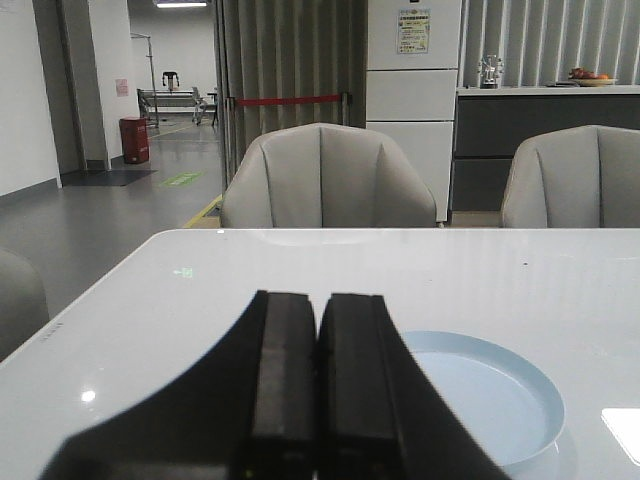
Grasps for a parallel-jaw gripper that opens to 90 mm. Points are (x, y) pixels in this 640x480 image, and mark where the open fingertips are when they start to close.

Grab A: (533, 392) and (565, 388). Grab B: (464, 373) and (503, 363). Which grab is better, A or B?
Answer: A

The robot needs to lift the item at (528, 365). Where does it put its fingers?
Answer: [[473, 364], [530, 359]]

